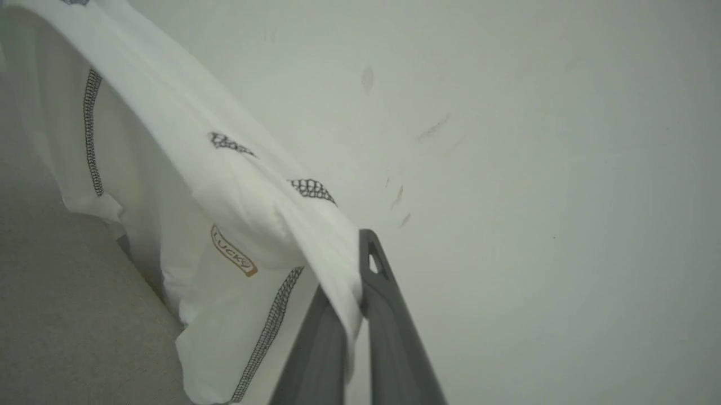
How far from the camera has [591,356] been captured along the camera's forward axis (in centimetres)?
21.0

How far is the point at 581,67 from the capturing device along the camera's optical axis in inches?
7.20

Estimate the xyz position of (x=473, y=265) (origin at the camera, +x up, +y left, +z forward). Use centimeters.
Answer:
(-3.5, -9.5, 23.7)

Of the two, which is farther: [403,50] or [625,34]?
[403,50]

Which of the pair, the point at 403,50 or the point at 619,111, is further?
the point at 403,50

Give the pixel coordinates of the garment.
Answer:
(186, 185)

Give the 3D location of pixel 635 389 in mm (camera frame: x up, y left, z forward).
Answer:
(-126, -208, 200)

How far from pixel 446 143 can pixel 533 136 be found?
0.204 feet

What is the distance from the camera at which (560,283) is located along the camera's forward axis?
8.33 inches

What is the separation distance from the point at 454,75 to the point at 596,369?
257 mm

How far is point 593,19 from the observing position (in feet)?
0.57

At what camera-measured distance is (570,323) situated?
0.699 feet

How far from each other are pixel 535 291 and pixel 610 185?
0.09 metres

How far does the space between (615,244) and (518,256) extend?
63 mm

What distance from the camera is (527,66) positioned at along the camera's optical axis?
0.20 m

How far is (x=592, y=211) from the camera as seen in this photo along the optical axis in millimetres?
195

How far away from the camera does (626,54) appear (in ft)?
0.56

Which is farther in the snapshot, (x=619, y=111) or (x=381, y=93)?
(x=381, y=93)
